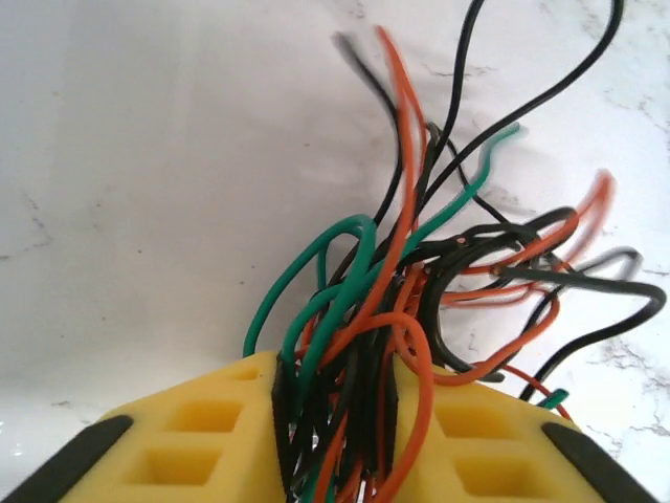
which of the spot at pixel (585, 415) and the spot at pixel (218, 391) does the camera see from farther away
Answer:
spot at pixel (585, 415)
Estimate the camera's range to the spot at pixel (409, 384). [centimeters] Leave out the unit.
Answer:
7.6
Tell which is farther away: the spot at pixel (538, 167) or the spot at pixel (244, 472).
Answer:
spot at pixel (538, 167)
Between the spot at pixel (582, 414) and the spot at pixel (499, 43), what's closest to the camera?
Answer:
spot at pixel (499, 43)
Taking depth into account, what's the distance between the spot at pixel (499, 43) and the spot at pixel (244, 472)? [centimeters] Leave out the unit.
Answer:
14.0
